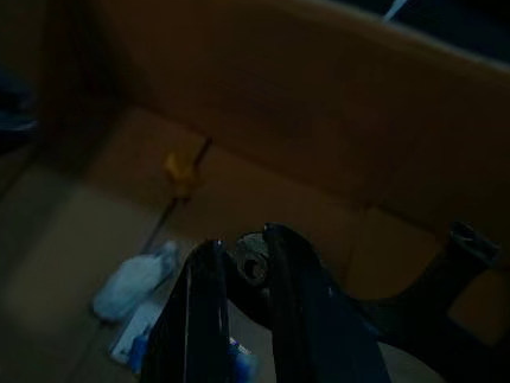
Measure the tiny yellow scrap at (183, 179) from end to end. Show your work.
True size ≈ 3.8 cm
Edge pixels: (174, 153), (190, 197)
Apparent size = √((190 - 174)² + (197 - 153)²) = 47 px
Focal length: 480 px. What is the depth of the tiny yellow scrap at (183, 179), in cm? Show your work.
Distance from the camera = focal length · true size / apparent size = 480 · 3.8 / 47 = 38.8 cm
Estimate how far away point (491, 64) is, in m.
0.255
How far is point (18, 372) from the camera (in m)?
0.310
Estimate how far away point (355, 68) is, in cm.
28.5
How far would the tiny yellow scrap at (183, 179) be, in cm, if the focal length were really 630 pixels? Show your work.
Distance from the camera = focal length · true size / apparent size = 630 · 3.8 / 47 = 50.9 cm
